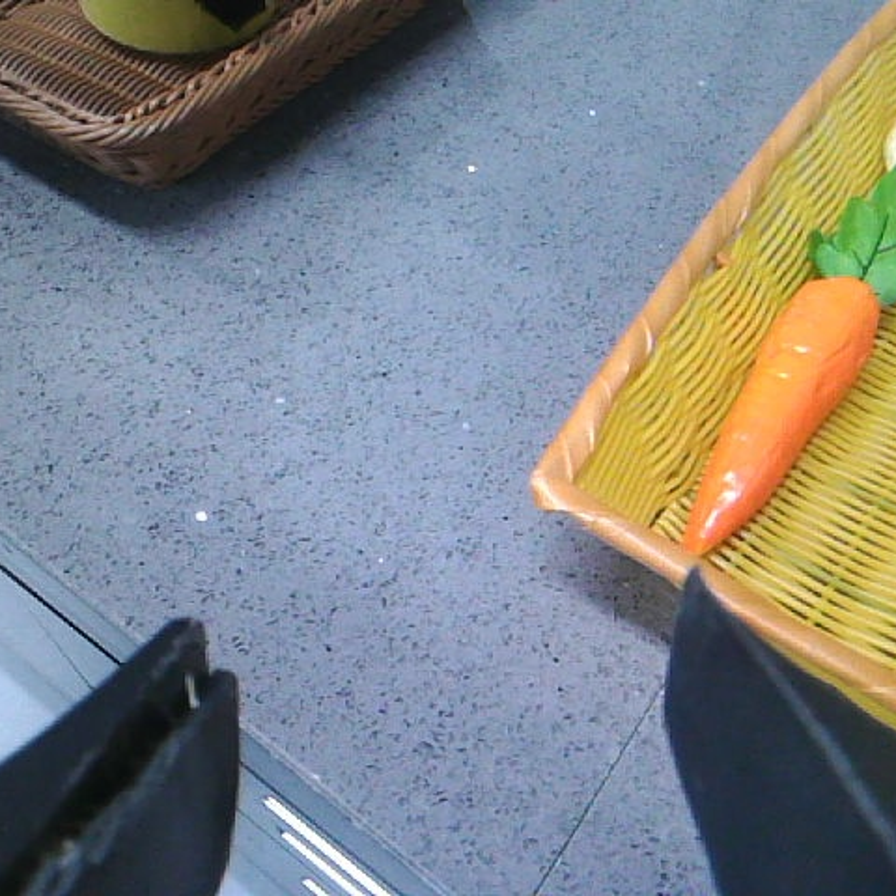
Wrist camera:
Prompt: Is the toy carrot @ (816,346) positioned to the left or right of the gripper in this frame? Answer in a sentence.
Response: Relative to the end effector, the toy carrot @ (816,346) falls on the right.

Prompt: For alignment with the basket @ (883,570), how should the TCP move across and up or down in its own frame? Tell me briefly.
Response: Go 6.4 in to the right and 3.9 in down.

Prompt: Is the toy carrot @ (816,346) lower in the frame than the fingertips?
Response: No.

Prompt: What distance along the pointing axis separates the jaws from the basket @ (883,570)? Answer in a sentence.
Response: The forward offset of the basket @ (883,570) from the gripper's fingertips along the approach axis is 8.0 in.

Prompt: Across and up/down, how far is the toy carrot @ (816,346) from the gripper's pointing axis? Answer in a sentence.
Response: It's 5.8 in to the right and 1.0 in down in the gripper's frame.

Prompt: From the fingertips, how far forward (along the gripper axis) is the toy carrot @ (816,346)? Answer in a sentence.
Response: The remaining forward travel before the fingers are even with the toy carrot @ (816,346) is 9.9 in.

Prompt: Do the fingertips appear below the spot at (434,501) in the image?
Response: Yes.

